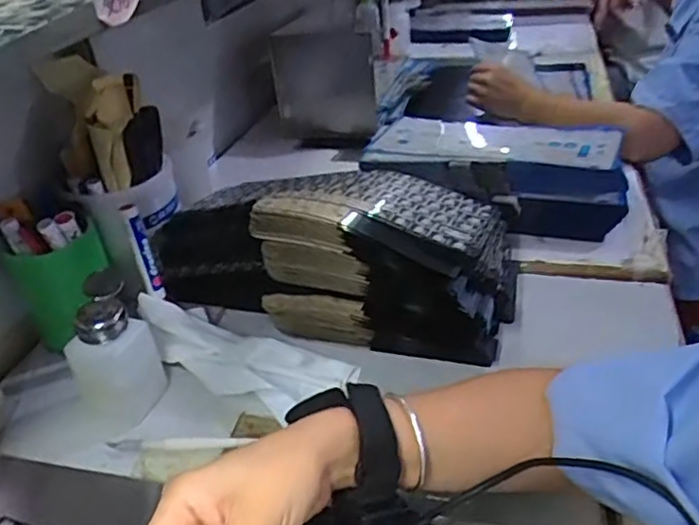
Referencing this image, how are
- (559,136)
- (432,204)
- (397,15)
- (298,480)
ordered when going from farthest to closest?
(397,15)
(559,136)
(432,204)
(298,480)

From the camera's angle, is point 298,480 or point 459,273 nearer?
point 298,480

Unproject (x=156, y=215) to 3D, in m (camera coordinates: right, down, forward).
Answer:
(-0.205, -0.050, 0.649)

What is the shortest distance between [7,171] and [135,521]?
352 millimetres

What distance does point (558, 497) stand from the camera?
419 millimetres

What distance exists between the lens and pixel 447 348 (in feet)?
1.81

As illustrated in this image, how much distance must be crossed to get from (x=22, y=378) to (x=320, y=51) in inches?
24.97

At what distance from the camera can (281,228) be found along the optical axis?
0.55 m

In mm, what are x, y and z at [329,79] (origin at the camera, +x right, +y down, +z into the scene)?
(-33, -300, 1002)

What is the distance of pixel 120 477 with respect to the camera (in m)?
0.49

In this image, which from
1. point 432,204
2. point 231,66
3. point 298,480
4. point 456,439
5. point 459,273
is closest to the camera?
point 298,480

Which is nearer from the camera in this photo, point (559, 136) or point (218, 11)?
point (559, 136)

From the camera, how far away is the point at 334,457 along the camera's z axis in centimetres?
33.3

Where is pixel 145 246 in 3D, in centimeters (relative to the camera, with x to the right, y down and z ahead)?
(-19.0, -1.5, 57.0)

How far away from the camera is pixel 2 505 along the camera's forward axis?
0.47m

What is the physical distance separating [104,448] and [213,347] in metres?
0.13

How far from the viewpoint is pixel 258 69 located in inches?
39.39

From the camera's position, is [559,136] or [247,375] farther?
[559,136]

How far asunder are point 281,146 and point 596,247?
59.0 cm

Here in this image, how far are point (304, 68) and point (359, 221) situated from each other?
0.55 m

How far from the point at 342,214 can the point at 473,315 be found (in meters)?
0.14

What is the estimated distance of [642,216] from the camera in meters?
0.71

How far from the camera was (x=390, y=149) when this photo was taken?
31.68 inches
